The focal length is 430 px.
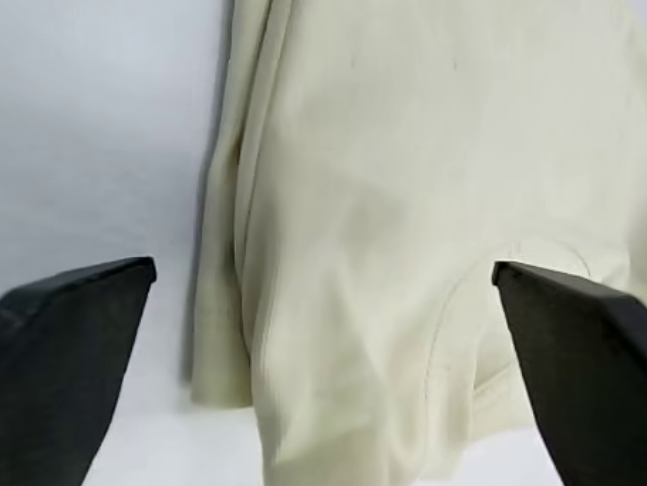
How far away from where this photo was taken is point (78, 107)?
0.098 m

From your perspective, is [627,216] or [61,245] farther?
[627,216]

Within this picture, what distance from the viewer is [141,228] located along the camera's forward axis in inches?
4.17

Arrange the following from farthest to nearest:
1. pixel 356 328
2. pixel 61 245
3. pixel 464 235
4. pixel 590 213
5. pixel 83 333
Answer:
pixel 590 213, pixel 464 235, pixel 356 328, pixel 61 245, pixel 83 333

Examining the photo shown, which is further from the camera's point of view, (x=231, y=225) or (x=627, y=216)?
(x=627, y=216)

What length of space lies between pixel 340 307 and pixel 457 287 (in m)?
0.066

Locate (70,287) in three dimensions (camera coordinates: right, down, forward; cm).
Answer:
(-4.0, 0.7, 6.9)

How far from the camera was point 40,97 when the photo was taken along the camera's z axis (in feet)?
0.307

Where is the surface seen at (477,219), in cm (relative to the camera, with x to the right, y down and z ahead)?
(6.4, -1.0, 17.9)

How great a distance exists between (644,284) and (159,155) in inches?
12.70

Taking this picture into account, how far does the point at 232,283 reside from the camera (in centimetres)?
12.0

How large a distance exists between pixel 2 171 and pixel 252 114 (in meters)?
0.056

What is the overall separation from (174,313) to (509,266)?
0.270ft

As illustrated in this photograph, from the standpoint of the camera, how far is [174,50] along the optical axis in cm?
10.7

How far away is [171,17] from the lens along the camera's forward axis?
0.349 ft

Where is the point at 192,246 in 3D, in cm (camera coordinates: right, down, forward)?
(-3.4, 0.1, 11.2)

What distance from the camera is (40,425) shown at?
0.062 m

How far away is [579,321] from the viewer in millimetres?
70

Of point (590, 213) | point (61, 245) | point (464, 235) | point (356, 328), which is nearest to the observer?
point (61, 245)

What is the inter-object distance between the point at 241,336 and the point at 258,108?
0.200ft

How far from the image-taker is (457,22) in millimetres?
152

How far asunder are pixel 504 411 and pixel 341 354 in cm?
11.3
